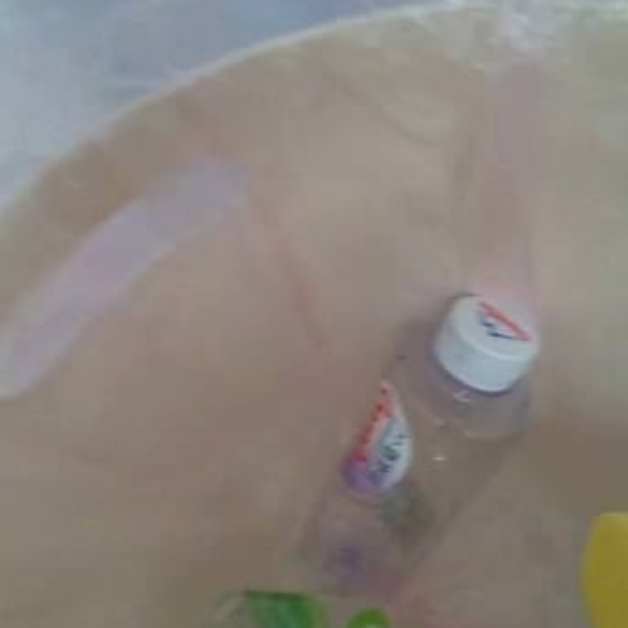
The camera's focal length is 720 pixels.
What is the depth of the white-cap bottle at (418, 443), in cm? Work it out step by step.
True span ≈ 5.0 cm
Endpoints: (368, 419), (487, 476)
Apparent span = √((487 - 368)² + (476 - 419)²) = 132 px
Depth = focal length × true span / apparent span = 720 × 5.0 / 132 = 27.3 cm
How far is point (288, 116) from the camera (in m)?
0.179
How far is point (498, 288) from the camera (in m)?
0.244
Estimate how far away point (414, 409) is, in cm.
26.8
